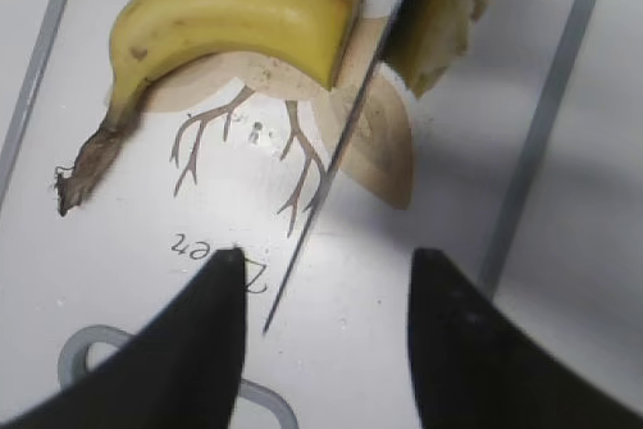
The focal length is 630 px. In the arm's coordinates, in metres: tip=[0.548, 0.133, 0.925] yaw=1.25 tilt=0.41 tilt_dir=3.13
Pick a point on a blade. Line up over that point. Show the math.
Blade: at (352, 119)
Where the gripper would land: (367, 216)
Offset right in the picture: about -0.006 m
Offset up in the picture: about 0.040 m
Picture right, in the arm's axes = (cos(yaw), sin(yaw)) = (cos(1.25), sin(1.25)) = (0.315, 0.949)
Picture up, in the arm's axes = (-sin(yaw), cos(yaw)) = (-0.949, 0.315)
Move = offset right * picture right + offset up * picture up = -0.006 * (0.315, 0.949) + 0.040 * (-0.949, 0.315) = (-0.040, 0.007) m
Target = tip + move = (0.548, 0.133) + (-0.040, 0.007) = (0.508, 0.140) m
Distance to move = sqrt((-0.040)^2 + 0.007^2) = 0.041 m
Lined up to begin with (within 0.02 m)? 0.041 >= 0.02, so no
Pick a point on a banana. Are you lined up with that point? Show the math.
Banana: at (295, 17)
Where the gripper would land: (367, 216)
Offset right in the picture: about -0.026 m
Offset up in the picture: about 0.077 m
Picture right, in the arm's axes = (cos(yaw), sin(yaw)) = (cos(1.25), sin(1.25)) = (0.315, 0.949)
Picture up, in the arm's axes = (-sin(yaw), cos(yaw)) = (-0.949, 0.315)
Move = offset right * picture right + offset up * picture up = -0.026 * (0.315, 0.949) + 0.077 * (-0.949, 0.315) = (-0.081, 0.000) m
Target = tip + move = (0.548, 0.133) + (-0.081, 0.000) = (0.467, 0.133) m
Distance to move = sqrt((-0.081)^2 + 0.000^2) = 0.081 m
Lined up (within 0.02 m)? 0.081 >= 0.02, so no
